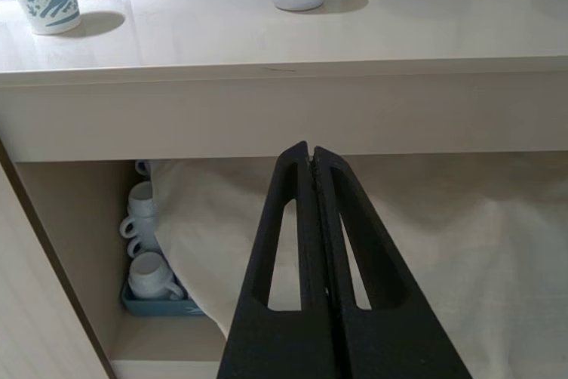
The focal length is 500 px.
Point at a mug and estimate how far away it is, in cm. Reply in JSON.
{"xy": [151, 281], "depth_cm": 80.6}
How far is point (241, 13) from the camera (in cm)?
54.1
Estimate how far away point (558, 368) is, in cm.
72.7
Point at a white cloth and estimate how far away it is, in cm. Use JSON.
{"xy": [504, 220], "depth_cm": 69.1}
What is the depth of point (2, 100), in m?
0.478
